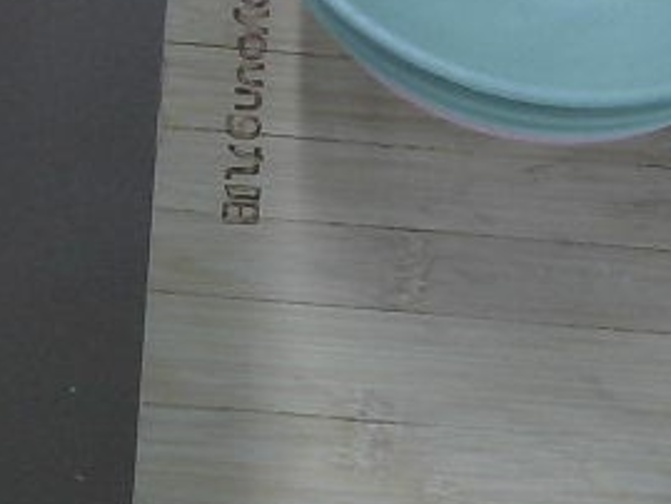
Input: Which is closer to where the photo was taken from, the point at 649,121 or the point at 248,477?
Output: point at 649,121
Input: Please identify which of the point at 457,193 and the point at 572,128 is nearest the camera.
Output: point at 572,128
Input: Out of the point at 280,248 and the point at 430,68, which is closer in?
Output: point at 430,68
